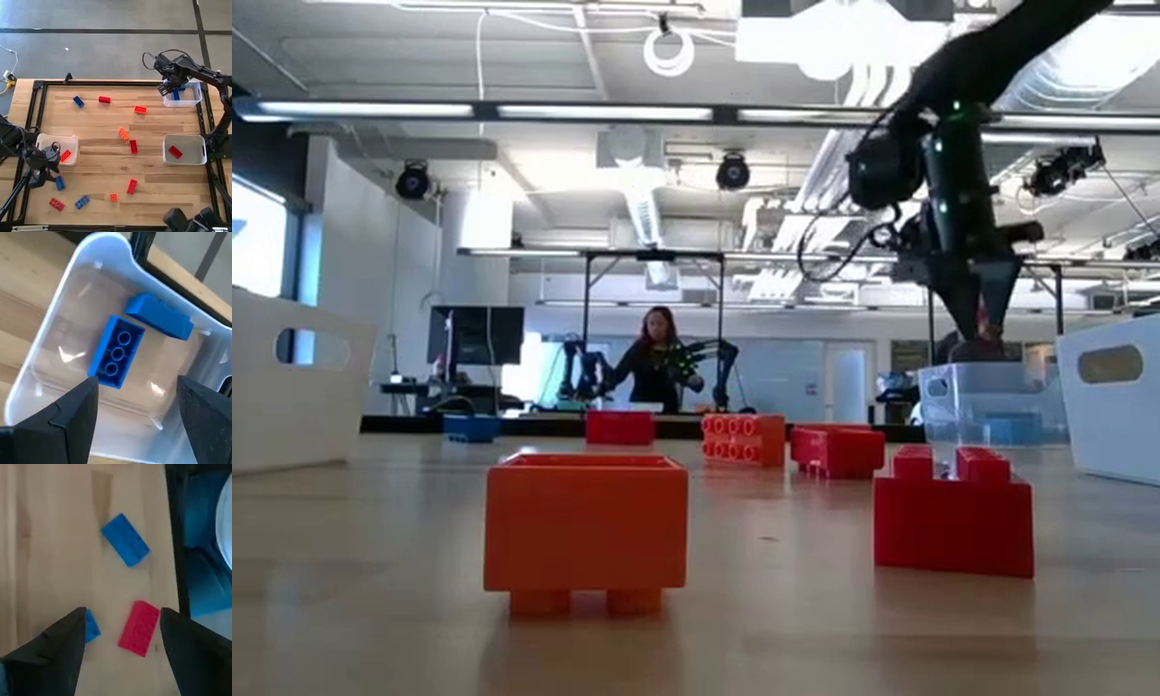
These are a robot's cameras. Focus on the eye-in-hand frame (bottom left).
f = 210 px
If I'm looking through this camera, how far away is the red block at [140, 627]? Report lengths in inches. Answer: I'd say 10.5 inches.
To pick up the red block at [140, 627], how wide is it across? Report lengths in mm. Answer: Around 39 millimeters, I'd say.
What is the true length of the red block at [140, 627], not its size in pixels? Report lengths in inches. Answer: Around 2.6 inches, longest side.
